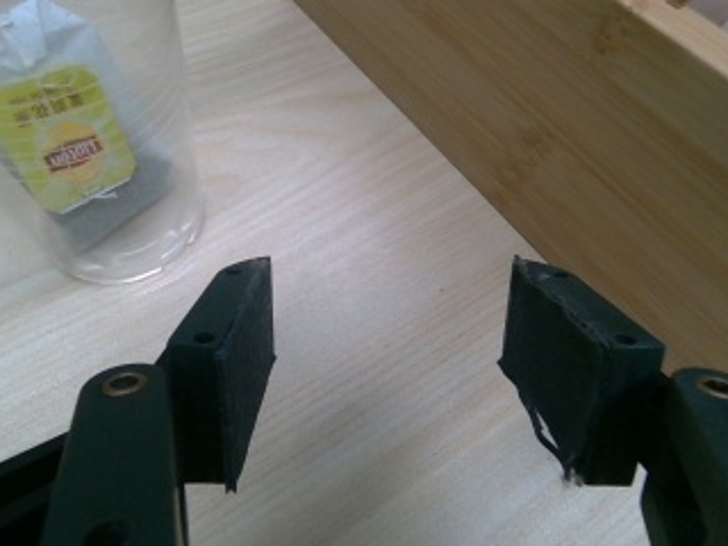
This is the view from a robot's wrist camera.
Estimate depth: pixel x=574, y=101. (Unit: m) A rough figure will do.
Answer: about 0.13m
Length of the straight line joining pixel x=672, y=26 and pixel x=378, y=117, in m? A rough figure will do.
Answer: about 0.10m
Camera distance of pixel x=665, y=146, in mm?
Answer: about 112mm
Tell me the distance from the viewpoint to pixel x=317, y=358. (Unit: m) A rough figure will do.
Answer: about 0.14m
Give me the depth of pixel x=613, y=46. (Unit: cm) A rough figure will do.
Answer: about 11cm
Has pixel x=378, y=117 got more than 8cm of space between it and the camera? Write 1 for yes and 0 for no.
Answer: 1
